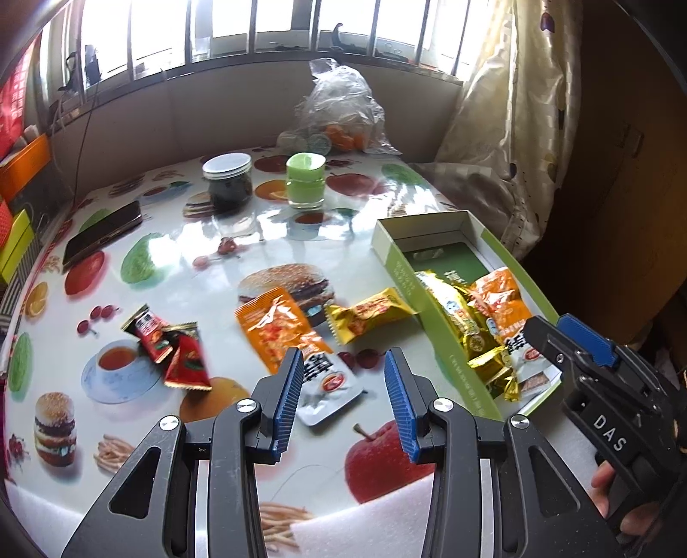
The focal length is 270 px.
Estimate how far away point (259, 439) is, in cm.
6.8
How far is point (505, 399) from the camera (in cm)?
17.7
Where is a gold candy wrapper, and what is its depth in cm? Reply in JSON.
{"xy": [385, 307], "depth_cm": 22.7}
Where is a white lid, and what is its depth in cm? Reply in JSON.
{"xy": [227, 165], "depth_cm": 30.4}
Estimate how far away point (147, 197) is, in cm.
35.2
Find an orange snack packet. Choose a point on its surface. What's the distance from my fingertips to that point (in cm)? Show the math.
Where the fingertips would meet: pixel (341, 357), depth ≈ 13.1 cm
Orange snack packet: pixel (273, 322), depth ≈ 22.0 cm
Ahead = object depth - fingertip depth = 22.0 - 13.1 = 8.9 cm
Right of the fingertips ≈ -5.8 cm
Down from the fingertips ≈ -0.6 cm
Total distance = sqrt(ahead^2 + right^2 + down^2) = sqrt(8.9^2 + (-5.8)^2 + (-0.6)^2) = 10.6 cm
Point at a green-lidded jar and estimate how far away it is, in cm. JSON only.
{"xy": [304, 167], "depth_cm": 30.4}
